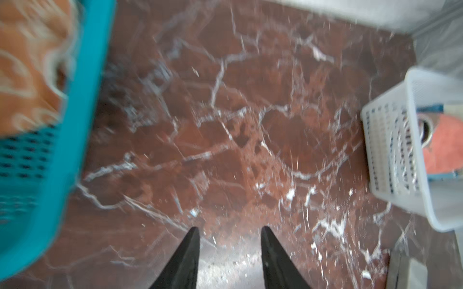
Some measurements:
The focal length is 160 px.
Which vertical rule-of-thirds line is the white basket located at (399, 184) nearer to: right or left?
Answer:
Right
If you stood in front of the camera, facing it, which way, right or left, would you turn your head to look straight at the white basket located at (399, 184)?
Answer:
Left
